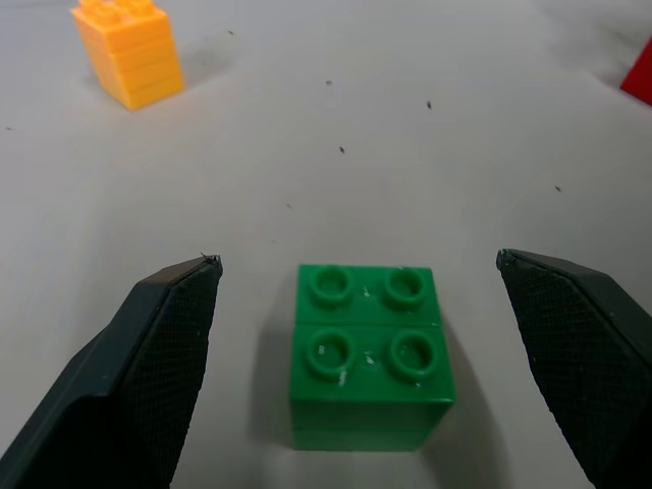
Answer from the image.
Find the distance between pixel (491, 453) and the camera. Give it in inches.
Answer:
In this image, the depth of pixel (491, 453) is roughly 4.0 inches.
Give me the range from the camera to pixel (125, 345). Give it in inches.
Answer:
From the viewpoint of this photo, pixel (125, 345) is 2.4 inches away.
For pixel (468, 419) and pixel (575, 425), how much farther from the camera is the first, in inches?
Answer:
Seen from the camera, pixel (468, 419) lies further off than pixel (575, 425) by about 1.4 inches.
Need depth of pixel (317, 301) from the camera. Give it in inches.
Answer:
The camera is separated from pixel (317, 301) by 3.6 inches.
